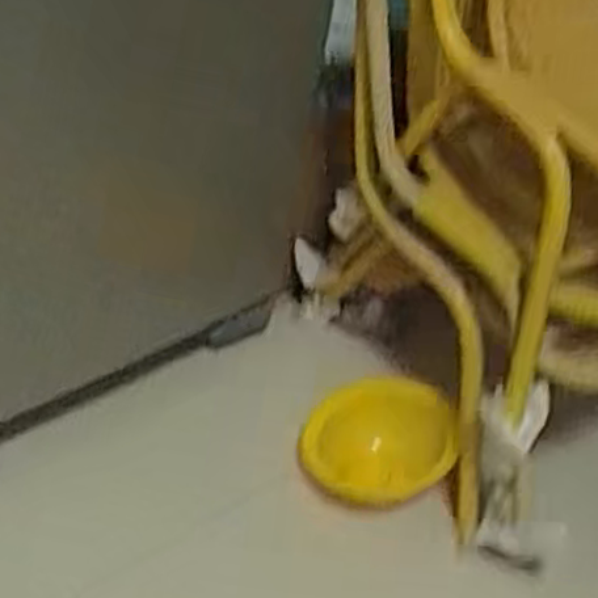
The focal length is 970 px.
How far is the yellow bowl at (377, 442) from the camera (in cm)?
115.2
